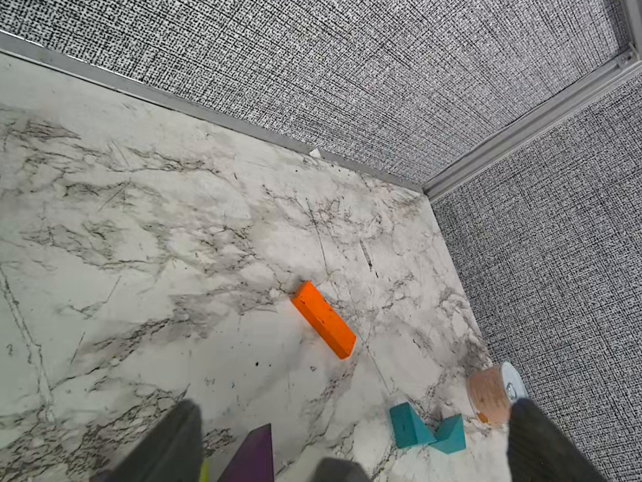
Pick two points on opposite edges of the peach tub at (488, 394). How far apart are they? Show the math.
True size ≈ 7.9 cm
Edge pixels: (473, 405), (523, 383)
Size in pixels = √((523 − 473)² + (405 − 383)²) = 55 px
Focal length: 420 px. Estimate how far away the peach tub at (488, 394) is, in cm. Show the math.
Depth = focal length × true size / size in pixels = 420 × 7.9 / 55 = 60.3 cm
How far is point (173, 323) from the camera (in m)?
0.345
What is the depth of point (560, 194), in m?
0.756
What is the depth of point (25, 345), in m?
0.266
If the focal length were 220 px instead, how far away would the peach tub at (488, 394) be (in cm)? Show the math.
Depth = focal length × true size / size in pixels = 220 × 7.9 / 55 = 31.6 cm
